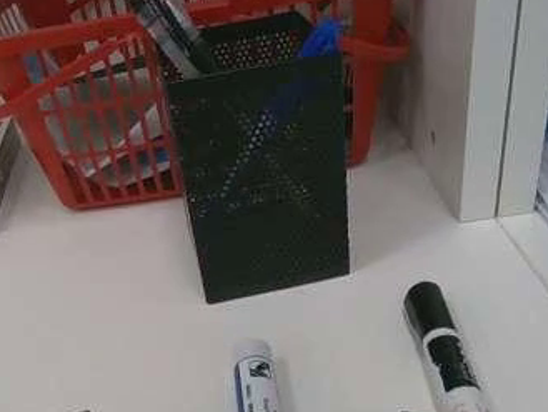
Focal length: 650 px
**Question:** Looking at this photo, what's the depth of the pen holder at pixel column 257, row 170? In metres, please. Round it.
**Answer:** Roughly 0.28 metres from the viewpoint.

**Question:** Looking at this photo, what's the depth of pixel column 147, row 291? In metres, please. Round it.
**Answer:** Roughly 0.32 metres from the viewpoint.

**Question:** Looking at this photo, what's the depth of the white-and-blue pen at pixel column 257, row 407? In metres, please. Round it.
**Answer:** Roughly 0.23 metres from the viewpoint.

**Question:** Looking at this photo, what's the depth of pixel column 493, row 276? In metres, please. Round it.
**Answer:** Roughly 0.31 metres from the viewpoint.

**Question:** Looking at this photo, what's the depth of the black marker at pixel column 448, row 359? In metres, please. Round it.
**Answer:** Roughly 0.25 metres from the viewpoint.

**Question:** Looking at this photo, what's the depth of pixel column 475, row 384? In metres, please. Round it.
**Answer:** Roughly 0.24 metres from the viewpoint.

